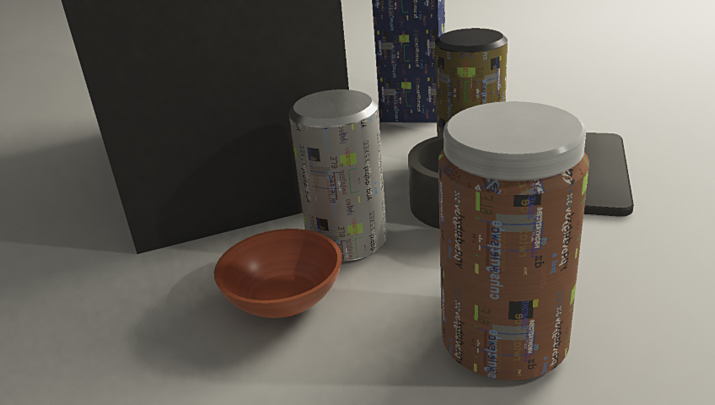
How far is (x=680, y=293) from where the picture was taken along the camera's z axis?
44.7 cm

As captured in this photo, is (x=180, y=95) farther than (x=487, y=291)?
Yes

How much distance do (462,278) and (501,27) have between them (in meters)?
0.79

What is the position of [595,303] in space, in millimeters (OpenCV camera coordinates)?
(164, 69, 445)

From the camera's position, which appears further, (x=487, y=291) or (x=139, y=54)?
(x=139, y=54)

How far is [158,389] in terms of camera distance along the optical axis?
40.7cm

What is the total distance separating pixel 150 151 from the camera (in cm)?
51.0

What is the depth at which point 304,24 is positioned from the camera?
508mm

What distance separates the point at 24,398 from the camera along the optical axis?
1.342 ft

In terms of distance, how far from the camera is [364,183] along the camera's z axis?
47.8cm

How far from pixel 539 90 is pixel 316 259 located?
43.8cm

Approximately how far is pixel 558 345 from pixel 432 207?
18.4 cm

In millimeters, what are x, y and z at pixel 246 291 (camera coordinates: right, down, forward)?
(-82, 66, 477)

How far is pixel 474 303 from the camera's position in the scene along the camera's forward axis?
0.36 m

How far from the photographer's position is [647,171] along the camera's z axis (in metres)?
0.60

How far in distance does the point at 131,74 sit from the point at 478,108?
264mm

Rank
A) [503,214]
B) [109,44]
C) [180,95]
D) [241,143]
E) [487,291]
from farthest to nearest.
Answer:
[241,143], [180,95], [109,44], [487,291], [503,214]

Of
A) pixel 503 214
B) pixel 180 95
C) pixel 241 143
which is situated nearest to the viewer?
pixel 503 214

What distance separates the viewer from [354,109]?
46.2 cm

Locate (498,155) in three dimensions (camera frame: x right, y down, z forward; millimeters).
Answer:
(69, -23, 317)

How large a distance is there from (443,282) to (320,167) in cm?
13.4

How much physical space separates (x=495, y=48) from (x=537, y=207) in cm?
28.7
